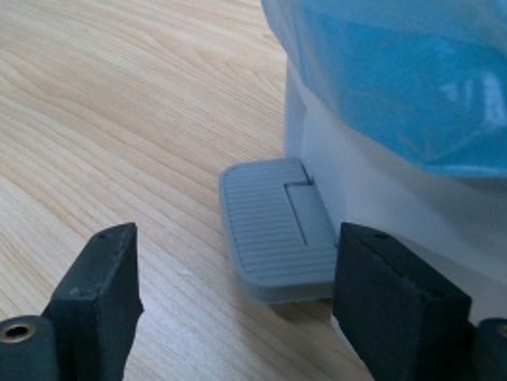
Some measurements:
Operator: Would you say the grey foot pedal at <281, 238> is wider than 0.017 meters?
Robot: Yes
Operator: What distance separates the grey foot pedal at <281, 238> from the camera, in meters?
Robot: Close to 0.157 meters.
